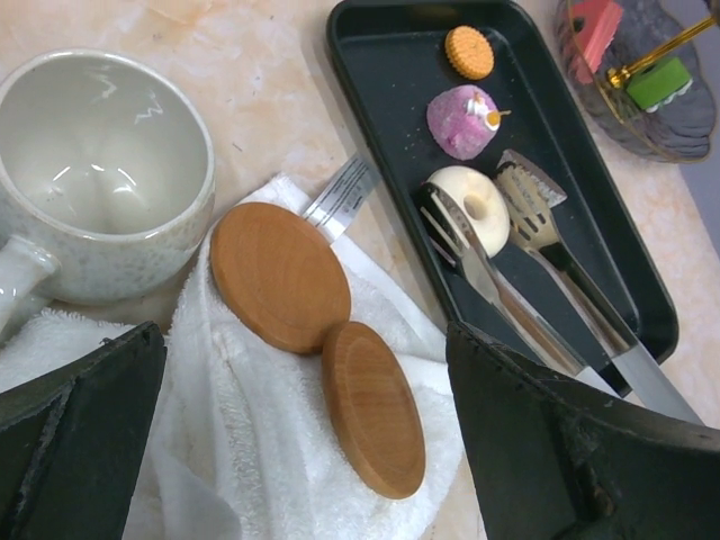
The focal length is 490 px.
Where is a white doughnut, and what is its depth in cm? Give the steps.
Position in the image: (495, 221)
Opposite edges: (447, 167), (508, 239)
Size in the image = √((508 - 447)² + (239 - 167)²) = 94 px
Actual size ≈ 6.4 cm
Depth = focal length · actual size / size in the image = 490 · 6.4 / 94 = 33.4 cm
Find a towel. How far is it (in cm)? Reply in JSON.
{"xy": [236, 428], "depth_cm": 17.8}
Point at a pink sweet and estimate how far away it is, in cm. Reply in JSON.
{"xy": [459, 122], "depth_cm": 35.9}
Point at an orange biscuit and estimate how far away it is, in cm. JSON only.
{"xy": [470, 51], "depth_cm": 40.8}
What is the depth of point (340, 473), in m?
0.206
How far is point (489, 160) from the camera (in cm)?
40.0
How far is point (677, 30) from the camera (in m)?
0.561
